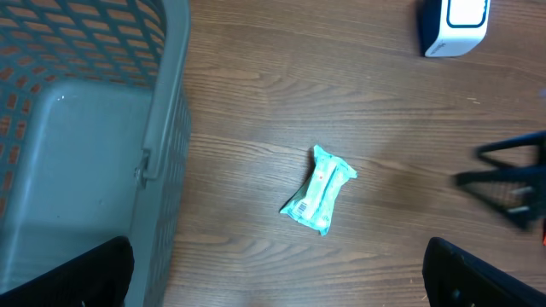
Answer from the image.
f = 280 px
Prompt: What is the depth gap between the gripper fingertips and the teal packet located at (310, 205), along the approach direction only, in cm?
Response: 29.0 centimeters

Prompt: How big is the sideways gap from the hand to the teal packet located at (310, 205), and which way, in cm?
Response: right: 5.6 centimeters

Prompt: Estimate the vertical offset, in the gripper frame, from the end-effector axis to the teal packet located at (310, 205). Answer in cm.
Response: down: 19.6 centimeters

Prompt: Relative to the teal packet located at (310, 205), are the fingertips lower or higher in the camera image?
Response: lower

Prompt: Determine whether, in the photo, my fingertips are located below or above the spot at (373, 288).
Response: above

